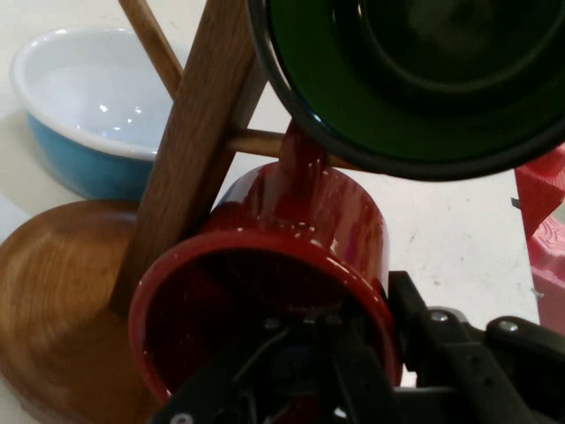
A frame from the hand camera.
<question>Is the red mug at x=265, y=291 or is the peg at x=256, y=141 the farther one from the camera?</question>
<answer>The red mug.</answer>
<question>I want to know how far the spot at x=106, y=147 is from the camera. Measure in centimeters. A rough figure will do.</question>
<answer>Depth: 29 centimeters.</answer>
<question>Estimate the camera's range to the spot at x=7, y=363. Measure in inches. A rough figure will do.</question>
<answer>That's 10 inches.</answer>
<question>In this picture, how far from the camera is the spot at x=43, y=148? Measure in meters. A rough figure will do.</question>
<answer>Roughly 0.33 meters from the viewpoint.</answer>
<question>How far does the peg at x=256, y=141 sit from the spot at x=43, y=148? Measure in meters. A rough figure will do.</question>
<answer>Around 0.20 meters, point to point.</answer>
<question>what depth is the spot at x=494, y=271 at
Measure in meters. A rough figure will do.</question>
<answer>Roughly 0.44 meters.</answer>
